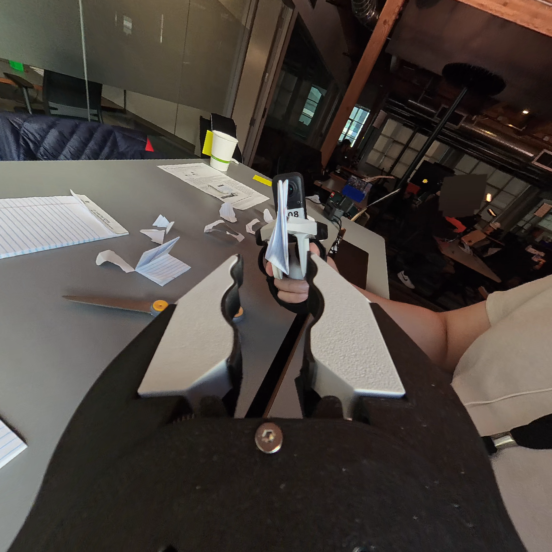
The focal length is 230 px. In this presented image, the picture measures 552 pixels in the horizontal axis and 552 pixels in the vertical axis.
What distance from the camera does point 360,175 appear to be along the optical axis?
4.620 m

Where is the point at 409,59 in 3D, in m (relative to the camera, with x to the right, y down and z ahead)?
(1.732, -2.810, 3.004)

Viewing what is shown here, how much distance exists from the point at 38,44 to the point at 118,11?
24.33 inches

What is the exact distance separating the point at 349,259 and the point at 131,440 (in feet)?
2.120

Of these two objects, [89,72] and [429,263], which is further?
[429,263]

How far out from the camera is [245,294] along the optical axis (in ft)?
1.233

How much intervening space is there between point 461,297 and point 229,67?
15.429 ft

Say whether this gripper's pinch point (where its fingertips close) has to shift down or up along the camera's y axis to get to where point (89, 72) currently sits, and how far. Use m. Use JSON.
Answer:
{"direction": "up", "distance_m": 1.450}

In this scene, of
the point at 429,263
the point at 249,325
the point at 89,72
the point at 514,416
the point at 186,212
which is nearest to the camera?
the point at 514,416

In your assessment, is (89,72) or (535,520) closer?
(535,520)

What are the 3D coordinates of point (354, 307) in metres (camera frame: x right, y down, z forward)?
(0.031, 0.012, 0.091)

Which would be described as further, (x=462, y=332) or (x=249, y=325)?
(x=462, y=332)

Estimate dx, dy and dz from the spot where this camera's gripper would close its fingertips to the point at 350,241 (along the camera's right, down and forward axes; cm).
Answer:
(25.0, -10.2, 62.2)

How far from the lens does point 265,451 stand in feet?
0.169

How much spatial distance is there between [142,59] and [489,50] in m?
3.829

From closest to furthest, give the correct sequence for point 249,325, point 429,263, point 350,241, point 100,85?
point 249,325, point 350,241, point 100,85, point 429,263

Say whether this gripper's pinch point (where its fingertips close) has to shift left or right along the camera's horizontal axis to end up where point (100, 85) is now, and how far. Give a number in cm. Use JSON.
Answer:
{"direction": "left", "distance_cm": 147.8}

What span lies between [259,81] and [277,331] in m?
4.463

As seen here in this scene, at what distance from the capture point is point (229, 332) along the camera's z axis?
0.080 meters

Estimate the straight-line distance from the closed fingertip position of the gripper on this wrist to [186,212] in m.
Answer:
0.428

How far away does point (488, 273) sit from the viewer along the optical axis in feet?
9.470

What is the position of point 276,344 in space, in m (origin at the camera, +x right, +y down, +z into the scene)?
(0.001, 0.095, 0.319)

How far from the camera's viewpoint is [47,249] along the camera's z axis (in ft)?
0.982

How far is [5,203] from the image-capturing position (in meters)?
0.329

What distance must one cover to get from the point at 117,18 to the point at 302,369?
2630 millimetres

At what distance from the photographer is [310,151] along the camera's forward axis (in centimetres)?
318.3

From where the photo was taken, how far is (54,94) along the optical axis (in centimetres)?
191.5
